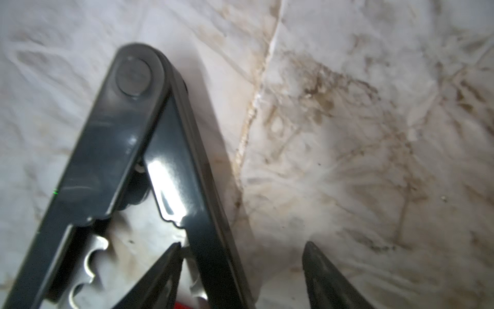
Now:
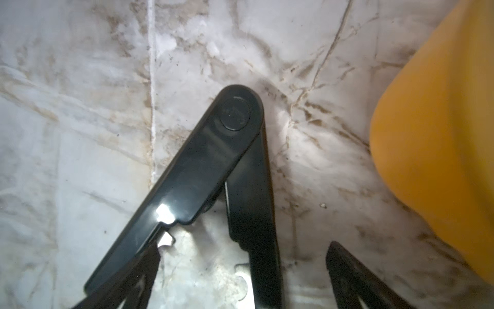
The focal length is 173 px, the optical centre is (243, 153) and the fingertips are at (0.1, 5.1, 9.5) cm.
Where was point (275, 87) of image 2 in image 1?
[433, 51]
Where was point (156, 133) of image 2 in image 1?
[274, 51]
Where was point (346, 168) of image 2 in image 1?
[482, 168]
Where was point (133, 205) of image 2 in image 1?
[222, 125]
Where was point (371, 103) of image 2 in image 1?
out of view
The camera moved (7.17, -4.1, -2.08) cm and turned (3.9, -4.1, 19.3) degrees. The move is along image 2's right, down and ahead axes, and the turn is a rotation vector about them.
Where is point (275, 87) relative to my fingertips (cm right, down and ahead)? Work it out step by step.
Same point in image 1: (433, 51)
Lens distortion: small
With the camera's turn undone = (433, 51) rotated by (-3.9, 4.1, -19.3) degrees = (406, 0)
Disparity in x = 406 - 275 = 131 px
Pixels from centre = 406 - 243 = 163 px
Depth = (focal length · move right - pixels from centre · move ahead) / disparity = (173 · 7.17 - 163 · (-2.08)) / 131 = (1240.41 - (-339.04)) / 131 = 1579.45 / 131 = 12.1 cm
Right of the camera ≈ 2.2 cm
Down from the camera ≈ -4.3 cm
Offset = (right, down, depth) - fingertips = (2.2, -4.3, 12.1) - (0.1, 5.1, 9.5) = (2.1, -9.4, 2.6) cm
Between the fingers? no
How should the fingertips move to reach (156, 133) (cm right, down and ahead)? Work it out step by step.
Same point in image 1: (274, 51)
Lens distortion: small
With the camera's turn undone = (274, 51) rotated by (-3.9, 4.1, -19.3) degrees = (253, 59)
Disparity in x = 253 - 156 = 97 px
Pixels from centre = 253 - 243 = 10 px
Depth = (focal length · move right - pixels from centre · move ahead) / disparity = (173 · 7.17 - 10 · (-2.08)) / 97 = (1240.41 - (-20.8)) / 97 = 1261.21 / 97 = 13.0 cm
Right of the camera = (x - centre x) · depth / focal length = (156 - 243) · 13.0 / 173 = -6.5 cm
Down from the camera = (y - centre y) · depth / focal length = (133 - 153) · 13.0 / 173 = -1.5 cm
Offset = (right, down, depth) - fingertips = (-6.5, -1.5, 13.0) - (0.1, 5.1, 9.5) = (-6.6, -6.6, 3.5) cm
Between the fingers? no
